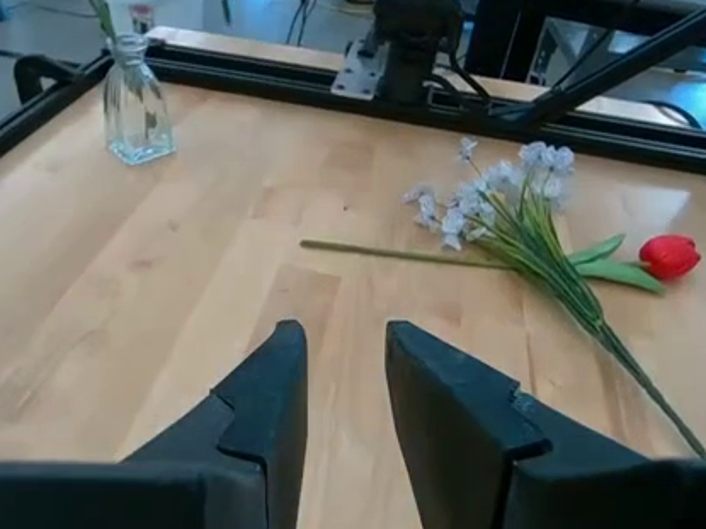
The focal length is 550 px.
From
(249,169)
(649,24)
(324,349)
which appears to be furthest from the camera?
(649,24)

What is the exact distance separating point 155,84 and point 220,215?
145 millimetres

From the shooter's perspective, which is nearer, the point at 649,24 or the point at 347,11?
the point at 649,24

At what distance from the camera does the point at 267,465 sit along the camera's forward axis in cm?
6.0

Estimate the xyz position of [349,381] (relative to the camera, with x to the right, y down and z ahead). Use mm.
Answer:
(-3, 75, 357)

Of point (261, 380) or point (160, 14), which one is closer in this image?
point (261, 380)

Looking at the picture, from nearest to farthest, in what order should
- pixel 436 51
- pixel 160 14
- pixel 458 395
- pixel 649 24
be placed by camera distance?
pixel 458 395, pixel 436 51, pixel 649 24, pixel 160 14

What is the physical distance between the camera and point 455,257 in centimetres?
46.7

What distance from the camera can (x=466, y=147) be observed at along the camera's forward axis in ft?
1.888

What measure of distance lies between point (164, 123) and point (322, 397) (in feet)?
1.062

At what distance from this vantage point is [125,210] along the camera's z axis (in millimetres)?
459

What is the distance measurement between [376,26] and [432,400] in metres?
0.584

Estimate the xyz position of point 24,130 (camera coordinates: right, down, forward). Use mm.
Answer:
(-335, -137, 526)

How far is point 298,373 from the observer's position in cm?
8.3

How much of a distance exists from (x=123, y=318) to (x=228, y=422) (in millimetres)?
337

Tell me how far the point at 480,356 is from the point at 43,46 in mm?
3139

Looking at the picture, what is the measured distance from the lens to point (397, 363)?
98 mm

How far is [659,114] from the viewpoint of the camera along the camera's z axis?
2.395 feet

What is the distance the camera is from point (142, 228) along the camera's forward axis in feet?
1.459

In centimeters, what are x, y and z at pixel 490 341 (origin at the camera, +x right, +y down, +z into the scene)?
(9.6, 5.4, 40.3)

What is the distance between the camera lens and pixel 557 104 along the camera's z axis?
621mm

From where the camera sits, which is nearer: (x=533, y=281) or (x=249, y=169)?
(x=533, y=281)

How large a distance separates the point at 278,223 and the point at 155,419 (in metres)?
0.208
